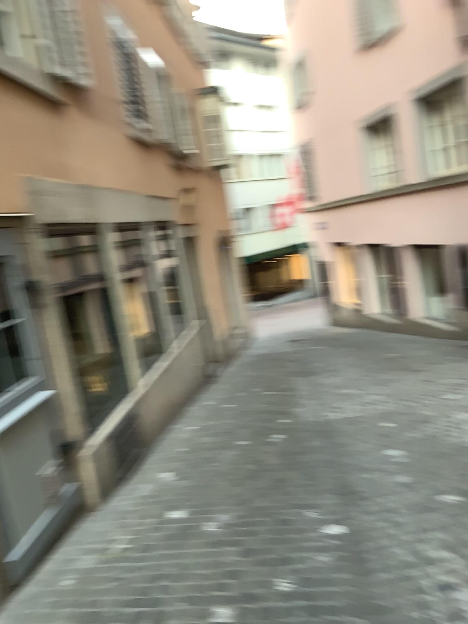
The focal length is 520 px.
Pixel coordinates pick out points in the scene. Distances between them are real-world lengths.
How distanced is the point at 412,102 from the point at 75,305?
290 centimetres

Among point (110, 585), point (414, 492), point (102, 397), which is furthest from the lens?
point (102, 397)

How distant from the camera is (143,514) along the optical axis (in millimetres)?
3602

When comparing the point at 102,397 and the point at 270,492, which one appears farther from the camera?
the point at 102,397

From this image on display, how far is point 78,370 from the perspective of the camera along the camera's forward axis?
4055 mm

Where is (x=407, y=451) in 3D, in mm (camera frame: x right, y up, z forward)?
(1351, -1104, 4086)

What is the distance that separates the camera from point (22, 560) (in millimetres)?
2887

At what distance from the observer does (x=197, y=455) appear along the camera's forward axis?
184 inches

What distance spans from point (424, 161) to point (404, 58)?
790 mm

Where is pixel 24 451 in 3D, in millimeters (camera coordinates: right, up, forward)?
(-1237, -827, 3061)

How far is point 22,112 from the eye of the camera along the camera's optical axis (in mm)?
3592

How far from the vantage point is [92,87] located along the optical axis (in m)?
4.90

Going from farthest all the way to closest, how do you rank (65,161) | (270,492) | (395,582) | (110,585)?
1. (65,161)
2. (270,492)
3. (110,585)
4. (395,582)

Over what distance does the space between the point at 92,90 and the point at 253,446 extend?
363cm

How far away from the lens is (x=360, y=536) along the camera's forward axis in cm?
294

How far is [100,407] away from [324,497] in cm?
199

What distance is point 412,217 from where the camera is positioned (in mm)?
4578

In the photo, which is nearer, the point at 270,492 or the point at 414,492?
the point at 414,492

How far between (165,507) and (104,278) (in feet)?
7.11

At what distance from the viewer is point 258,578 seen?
8.74 feet

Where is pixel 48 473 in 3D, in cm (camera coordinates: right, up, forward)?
(-117, -103, 328)

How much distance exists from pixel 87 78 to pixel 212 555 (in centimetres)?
419
